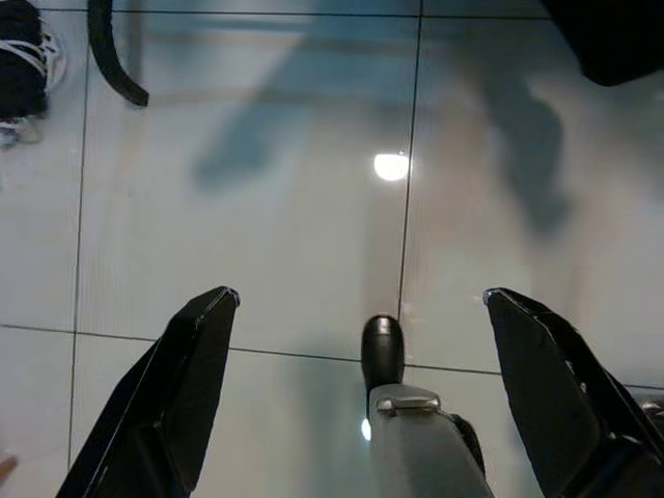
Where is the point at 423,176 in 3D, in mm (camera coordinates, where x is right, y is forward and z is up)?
(142, 690, 112)

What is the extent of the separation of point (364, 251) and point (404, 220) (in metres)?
0.082

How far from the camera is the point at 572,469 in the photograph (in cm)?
7.5

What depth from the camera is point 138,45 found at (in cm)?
74.1

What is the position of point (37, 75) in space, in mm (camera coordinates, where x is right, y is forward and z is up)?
(-514, 727, 293)

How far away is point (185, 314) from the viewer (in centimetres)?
9.2

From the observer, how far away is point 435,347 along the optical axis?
68.4cm

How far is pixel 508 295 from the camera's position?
0.338ft

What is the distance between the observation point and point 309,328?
27.80 inches

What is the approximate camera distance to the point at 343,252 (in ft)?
2.301

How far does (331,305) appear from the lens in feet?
2.302

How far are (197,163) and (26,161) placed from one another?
0.317 m

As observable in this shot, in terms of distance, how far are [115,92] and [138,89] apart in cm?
7.0

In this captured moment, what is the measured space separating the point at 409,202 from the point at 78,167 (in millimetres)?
584

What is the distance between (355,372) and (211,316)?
639mm

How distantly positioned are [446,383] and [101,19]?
0.753 m

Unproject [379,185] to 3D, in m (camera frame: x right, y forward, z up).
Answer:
(0.070, 0.696, 0.099)

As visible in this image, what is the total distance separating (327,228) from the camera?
2.308ft
